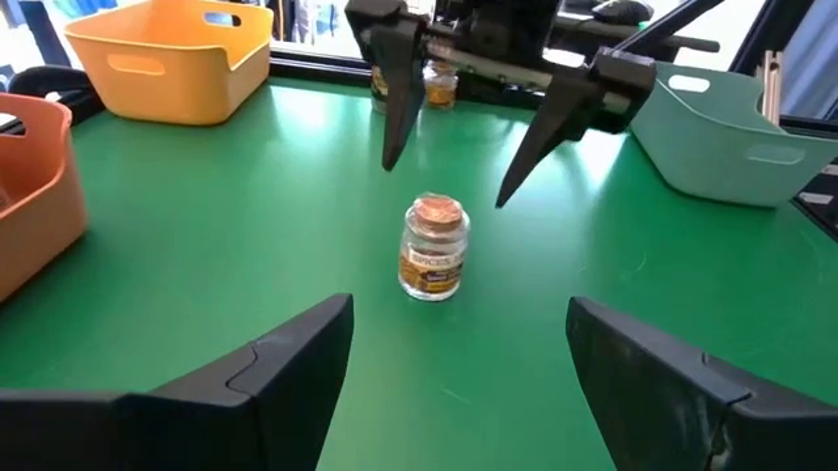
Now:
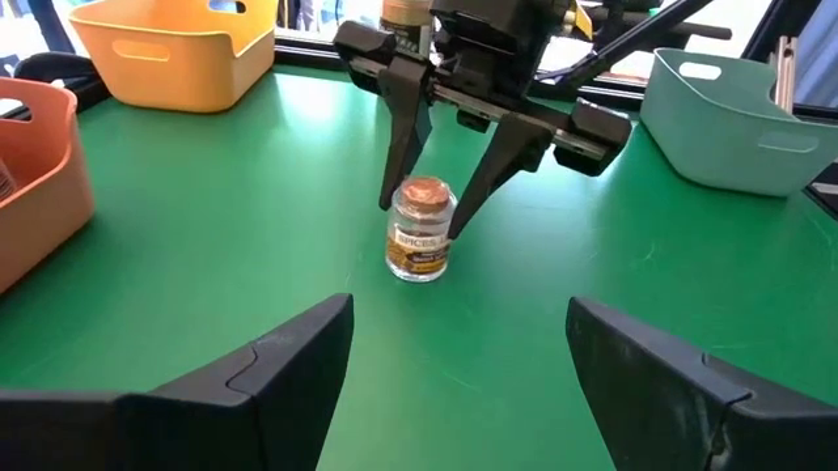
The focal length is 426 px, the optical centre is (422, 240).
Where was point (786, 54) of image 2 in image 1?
[772, 67]
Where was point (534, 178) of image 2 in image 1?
[531, 190]
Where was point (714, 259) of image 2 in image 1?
[704, 270]
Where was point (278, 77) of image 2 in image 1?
[273, 90]
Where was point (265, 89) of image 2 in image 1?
[260, 101]
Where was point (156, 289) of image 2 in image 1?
[149, 303]
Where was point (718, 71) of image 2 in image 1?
[706, 84]
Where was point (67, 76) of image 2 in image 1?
[62, 89]
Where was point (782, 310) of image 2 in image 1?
[771, 320]
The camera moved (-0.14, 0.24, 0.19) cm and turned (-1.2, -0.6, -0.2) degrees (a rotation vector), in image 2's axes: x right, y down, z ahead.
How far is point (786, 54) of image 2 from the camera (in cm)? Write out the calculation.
Match in image 1: (772, 67)
Lens distortion: small
With the camera's turn undone = (772, 67) rotated by (1.2, 0.6, 0.2) degrees = (783, 56)
Parallax in x = 783 - 786 = -3 px, too small to triangulate
Estimated depth ≈ 48.4 cm
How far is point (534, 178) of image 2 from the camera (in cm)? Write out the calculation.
Match in image 1: (531, 190)
Lens distortion: small
With the camera's turn undone = (531, 190) rotated by (1.2, 0.6, 0.2) degrees = (536, 181)
Parallax in y = 181 - 178 = 3 px, too small to triangulate
Estimated depth ≈ 38.4 cm
